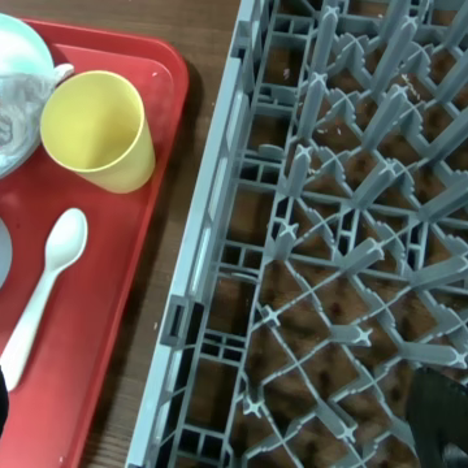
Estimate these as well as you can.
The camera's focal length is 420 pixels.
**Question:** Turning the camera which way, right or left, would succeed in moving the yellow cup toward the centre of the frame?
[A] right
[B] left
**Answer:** B

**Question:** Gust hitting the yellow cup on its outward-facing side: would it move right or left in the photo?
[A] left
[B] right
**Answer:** B

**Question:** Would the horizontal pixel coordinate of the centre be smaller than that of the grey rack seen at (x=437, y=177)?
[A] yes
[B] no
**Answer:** A

